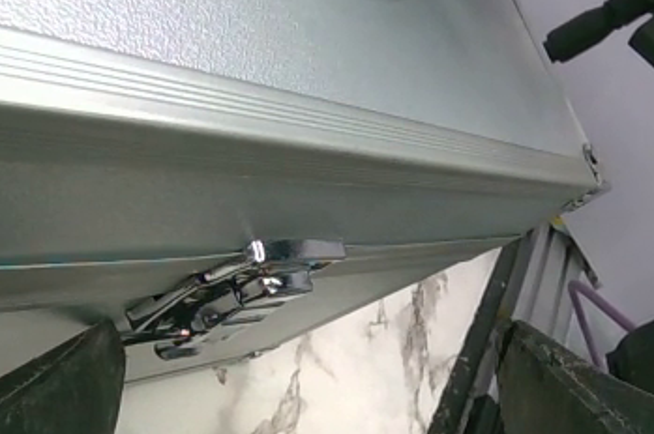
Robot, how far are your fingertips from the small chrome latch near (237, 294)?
Close to 0.018 metres.

